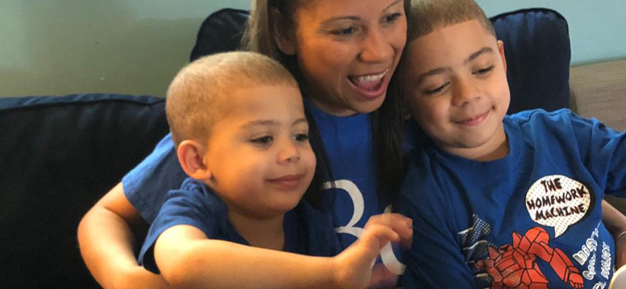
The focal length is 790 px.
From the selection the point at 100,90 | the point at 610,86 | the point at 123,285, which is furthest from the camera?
the point at 610,86

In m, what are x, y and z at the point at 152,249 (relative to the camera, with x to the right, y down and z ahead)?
(-0.20, 0.13, 0.99)

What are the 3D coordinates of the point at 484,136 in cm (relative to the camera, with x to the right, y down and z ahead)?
(26, -1, 117)

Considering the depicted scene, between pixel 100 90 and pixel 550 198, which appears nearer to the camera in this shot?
pixel 550 198

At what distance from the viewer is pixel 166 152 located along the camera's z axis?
1.16 m

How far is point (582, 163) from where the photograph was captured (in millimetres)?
1227

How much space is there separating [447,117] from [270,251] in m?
0.45

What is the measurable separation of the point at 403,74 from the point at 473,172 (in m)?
0.18

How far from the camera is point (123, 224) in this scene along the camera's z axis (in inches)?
46.3

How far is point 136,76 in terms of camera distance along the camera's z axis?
1749 mm

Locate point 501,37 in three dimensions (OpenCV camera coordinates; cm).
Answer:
(41, -23, 171)

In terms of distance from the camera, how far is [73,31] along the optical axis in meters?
1.66

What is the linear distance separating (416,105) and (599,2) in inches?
51.1

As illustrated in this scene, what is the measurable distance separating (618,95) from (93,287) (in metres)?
1.43

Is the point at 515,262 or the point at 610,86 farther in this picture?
the point at 610,86

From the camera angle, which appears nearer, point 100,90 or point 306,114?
point 306,114

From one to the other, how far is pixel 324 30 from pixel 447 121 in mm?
230

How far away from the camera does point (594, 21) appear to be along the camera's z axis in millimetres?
2275

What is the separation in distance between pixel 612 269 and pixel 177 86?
750 millimetres

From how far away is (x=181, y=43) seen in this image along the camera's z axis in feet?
5.78

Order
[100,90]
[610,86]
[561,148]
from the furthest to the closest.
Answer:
[610,86]
[100,90]
[561,148]

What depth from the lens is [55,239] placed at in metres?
1.35

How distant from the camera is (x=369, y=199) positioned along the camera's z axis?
123 cm
